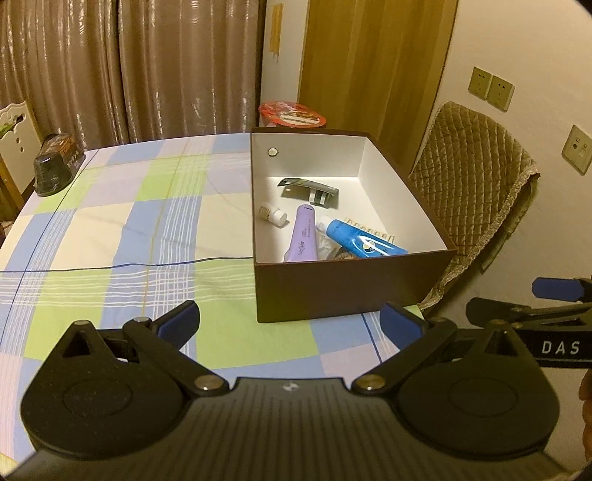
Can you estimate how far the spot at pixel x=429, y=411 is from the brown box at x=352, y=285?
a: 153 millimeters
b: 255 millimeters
b
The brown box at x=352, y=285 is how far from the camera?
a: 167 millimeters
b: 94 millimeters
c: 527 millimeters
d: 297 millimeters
d
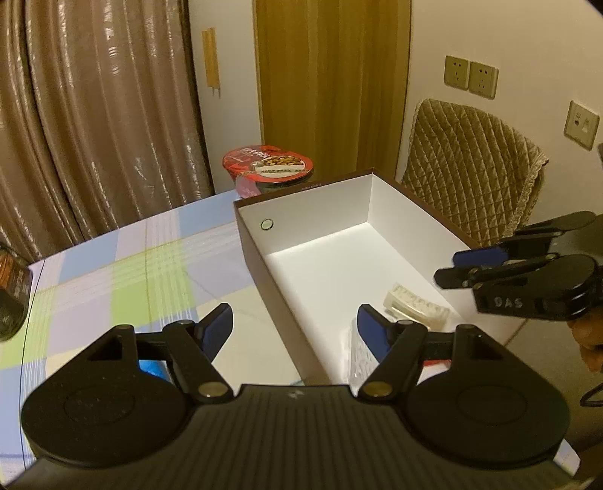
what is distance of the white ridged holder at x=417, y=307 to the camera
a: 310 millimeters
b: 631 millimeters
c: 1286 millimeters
a
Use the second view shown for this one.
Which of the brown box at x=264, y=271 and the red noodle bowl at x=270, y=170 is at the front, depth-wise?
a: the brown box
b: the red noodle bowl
a
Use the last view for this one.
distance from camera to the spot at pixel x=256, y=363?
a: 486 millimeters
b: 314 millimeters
b
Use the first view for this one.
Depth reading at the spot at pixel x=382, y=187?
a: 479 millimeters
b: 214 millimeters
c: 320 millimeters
a
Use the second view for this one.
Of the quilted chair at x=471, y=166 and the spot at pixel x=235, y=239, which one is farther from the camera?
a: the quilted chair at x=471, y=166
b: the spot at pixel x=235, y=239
a
